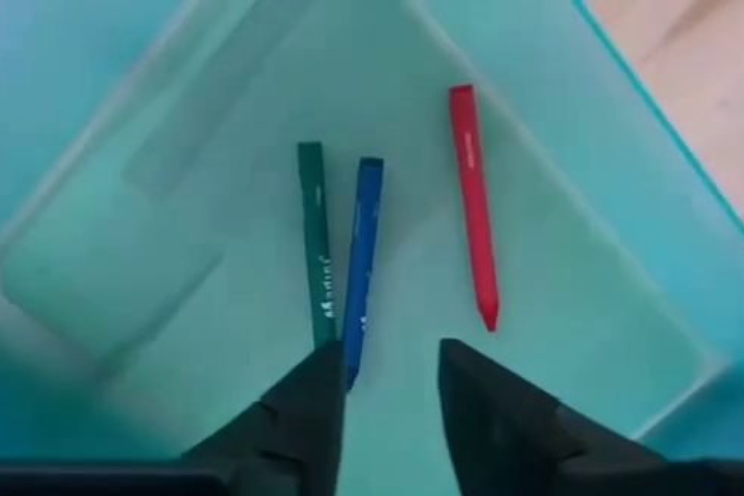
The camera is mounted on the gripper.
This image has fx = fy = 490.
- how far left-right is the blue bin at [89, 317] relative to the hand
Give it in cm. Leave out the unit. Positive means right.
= -10.6
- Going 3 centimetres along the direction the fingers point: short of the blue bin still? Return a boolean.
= true
